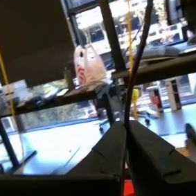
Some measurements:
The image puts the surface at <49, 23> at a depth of 3.22 m.
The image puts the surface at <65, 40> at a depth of 3.23 m.
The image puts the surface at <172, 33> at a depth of 2.94 m.
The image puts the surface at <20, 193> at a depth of 0.04 m.
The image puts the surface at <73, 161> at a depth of 2.53 m.
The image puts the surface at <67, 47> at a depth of 3.24 m.
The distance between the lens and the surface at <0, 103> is 2.43 m.
